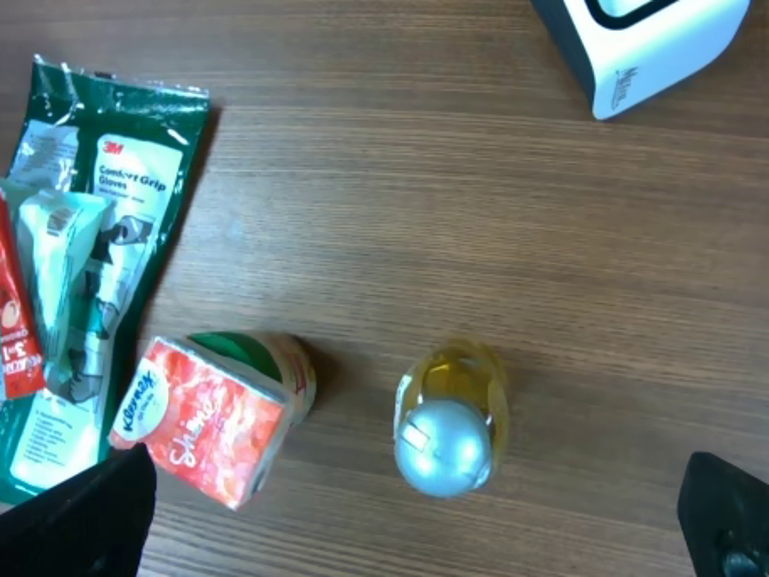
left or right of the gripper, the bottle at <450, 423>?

Right

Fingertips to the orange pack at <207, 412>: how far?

Approx. 0.175 m

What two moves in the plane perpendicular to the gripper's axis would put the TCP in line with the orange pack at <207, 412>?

0.093 m to the left, 0.083 m down

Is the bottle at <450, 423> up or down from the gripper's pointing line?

Down

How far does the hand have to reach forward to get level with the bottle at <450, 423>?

Approx. 0.066 m

